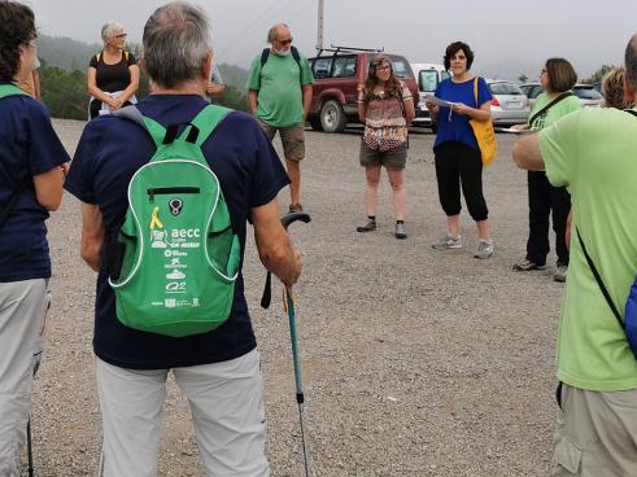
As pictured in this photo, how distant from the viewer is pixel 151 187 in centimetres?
214

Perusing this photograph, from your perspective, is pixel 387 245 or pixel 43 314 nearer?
pixel 43 314

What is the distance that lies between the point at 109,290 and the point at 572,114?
137cm

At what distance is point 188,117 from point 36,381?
8.91 feet

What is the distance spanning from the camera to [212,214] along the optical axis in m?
2.16

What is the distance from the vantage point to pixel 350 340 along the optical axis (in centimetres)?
530

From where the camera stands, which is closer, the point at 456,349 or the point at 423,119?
the point at 456,349

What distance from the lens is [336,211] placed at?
31.8 feet

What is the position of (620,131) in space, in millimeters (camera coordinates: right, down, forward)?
(774, -275, 2187)

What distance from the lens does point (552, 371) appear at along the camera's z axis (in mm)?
4894

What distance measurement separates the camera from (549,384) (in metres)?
4.71

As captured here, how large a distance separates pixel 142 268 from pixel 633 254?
4.12ft

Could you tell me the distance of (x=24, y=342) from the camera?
116 inches

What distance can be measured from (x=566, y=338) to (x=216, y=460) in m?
1.04

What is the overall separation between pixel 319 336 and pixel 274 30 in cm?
376

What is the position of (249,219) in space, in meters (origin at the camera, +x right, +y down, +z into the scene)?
(-0.20, -0.05, 2.40)

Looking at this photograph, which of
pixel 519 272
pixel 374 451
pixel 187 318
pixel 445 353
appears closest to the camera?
pixel 187 318

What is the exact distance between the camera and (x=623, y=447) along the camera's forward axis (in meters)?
2.21

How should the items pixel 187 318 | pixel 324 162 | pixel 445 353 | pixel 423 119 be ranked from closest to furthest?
pixel 187 318 → pixel 445 353 → pixel 324 162 → pixel 423 119

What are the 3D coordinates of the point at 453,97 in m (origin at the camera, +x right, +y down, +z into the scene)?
(1.16, -1.22, 7.30)

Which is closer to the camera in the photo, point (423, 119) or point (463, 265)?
point (463, 265)

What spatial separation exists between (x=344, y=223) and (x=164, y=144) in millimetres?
6872

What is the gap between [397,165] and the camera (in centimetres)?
810
